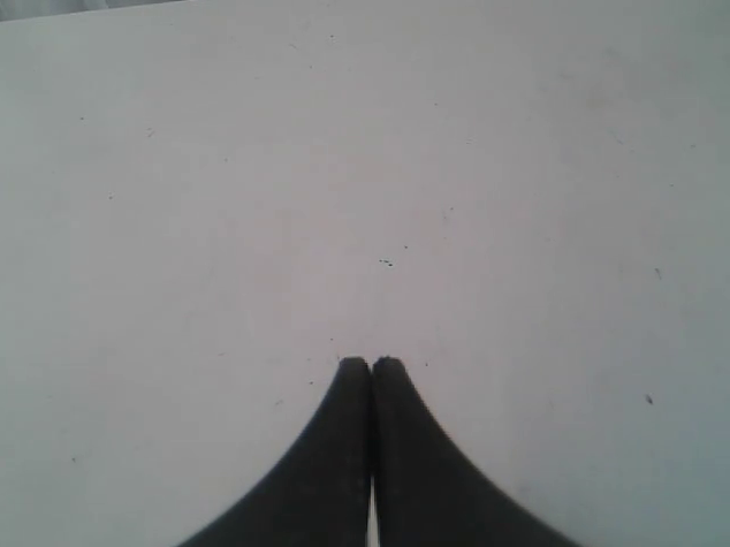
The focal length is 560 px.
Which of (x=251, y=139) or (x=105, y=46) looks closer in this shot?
(x=251, y=139)

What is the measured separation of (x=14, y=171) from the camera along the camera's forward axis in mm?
396

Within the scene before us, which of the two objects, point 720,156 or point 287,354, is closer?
point 287,354

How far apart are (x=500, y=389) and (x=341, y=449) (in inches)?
6.81

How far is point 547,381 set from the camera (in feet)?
0.80

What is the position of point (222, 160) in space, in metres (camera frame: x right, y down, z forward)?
(-0.096, -0.076, 0.380)

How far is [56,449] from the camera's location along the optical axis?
0.800 ft

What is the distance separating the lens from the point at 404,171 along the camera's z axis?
13.97 inches

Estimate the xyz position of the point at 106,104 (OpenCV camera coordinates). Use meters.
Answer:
(-0.203, -0.133, 0.443)

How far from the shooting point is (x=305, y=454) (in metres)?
0.08

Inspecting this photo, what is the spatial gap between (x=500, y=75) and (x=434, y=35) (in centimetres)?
8.4

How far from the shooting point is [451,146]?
0.37 m

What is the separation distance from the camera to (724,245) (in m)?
0.29

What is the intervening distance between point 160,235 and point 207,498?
0.17 m

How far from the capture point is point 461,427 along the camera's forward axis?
0.762 feet

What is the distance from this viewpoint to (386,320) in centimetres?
27.4

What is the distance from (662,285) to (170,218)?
0.27 m

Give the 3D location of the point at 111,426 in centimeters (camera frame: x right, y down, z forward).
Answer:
(-10.9, 6.6, 24.9)

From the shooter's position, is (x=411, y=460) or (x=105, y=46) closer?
(x=411, y=460)

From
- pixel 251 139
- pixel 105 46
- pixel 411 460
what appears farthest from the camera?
pixel 105 46

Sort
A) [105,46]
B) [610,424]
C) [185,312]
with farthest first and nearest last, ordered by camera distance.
1. [105,46]
2. [185,312]
3. [610,424]

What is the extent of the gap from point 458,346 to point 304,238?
11.1 cm

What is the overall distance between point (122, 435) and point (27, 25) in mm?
502
